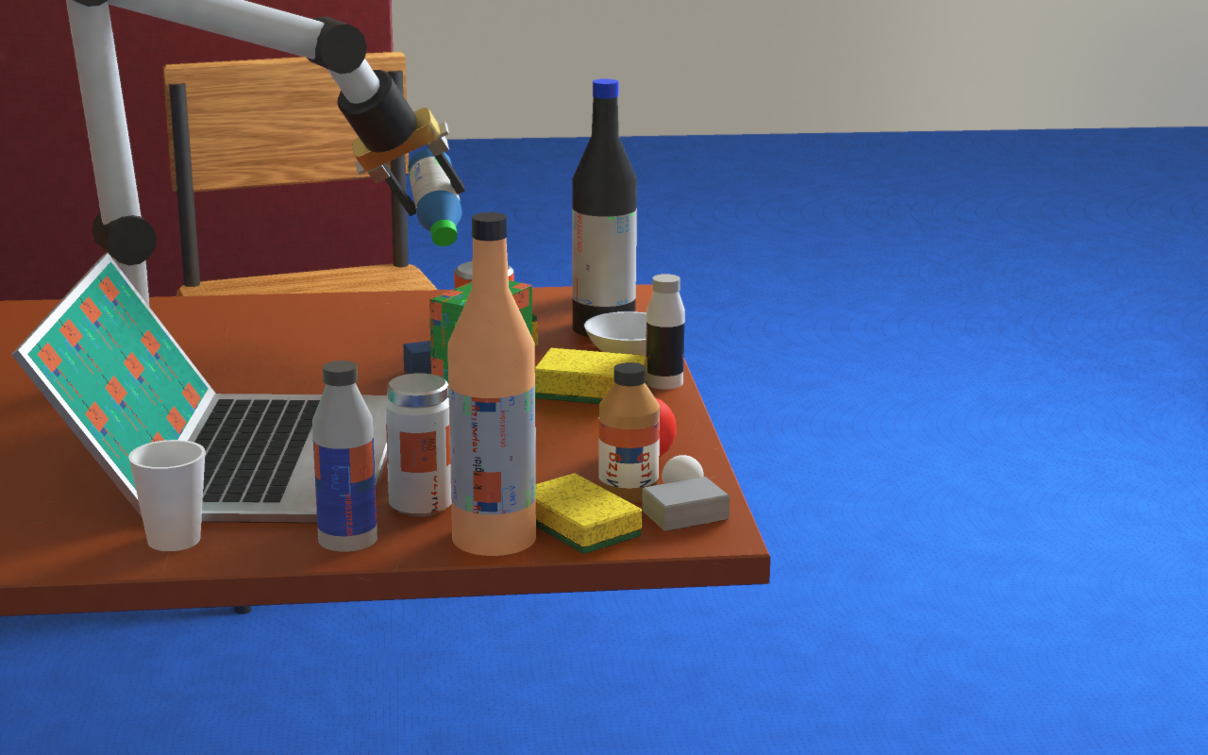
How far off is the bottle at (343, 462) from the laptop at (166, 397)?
1.1 feet
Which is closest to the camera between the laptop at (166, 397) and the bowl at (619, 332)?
the laptop
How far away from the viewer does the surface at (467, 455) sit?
5.3 feet
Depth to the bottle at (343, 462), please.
5.3 feet
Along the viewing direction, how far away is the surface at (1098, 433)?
12.7 feet
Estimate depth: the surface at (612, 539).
5.4 feet
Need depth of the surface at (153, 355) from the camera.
6.2 feet
